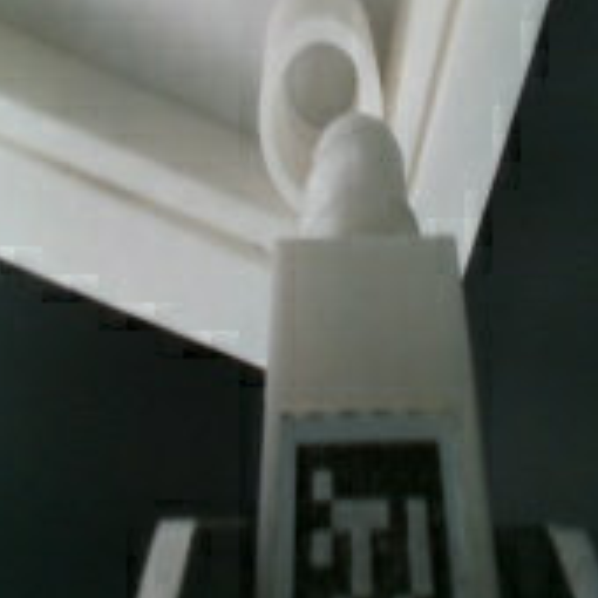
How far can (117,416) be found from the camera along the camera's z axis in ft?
0.688

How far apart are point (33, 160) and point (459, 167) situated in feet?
0.370

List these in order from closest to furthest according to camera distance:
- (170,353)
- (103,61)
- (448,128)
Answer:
(448,128)
(103,61)
(170,353)

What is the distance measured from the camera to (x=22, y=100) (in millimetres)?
146

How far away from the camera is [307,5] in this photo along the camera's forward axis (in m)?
0.143

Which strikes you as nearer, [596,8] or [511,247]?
[596,8]

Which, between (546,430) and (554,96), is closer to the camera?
(554,96)

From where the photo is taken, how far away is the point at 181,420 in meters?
0.210

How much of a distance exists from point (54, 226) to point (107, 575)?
0.362ft

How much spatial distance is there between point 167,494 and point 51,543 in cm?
5.0

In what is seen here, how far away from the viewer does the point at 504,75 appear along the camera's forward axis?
140 millimetres

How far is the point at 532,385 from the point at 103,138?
15.4 centimetres

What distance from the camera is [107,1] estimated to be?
16.2 centimetres

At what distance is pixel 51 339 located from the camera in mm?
199

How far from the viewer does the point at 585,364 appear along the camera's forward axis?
20.0 centimetres

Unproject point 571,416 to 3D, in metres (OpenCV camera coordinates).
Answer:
(0.104, 0.025, 0.208)

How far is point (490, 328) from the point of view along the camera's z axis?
7.72 inches

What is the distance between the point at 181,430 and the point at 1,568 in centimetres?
8.6

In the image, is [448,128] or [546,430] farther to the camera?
[546,430]

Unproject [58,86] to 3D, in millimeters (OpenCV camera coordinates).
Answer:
(-65, -33, 155)

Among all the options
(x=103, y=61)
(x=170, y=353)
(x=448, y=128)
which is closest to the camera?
(x=448, y=128)

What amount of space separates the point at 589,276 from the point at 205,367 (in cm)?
13.6

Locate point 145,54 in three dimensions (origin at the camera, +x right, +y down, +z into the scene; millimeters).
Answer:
(-45, -41, 166)
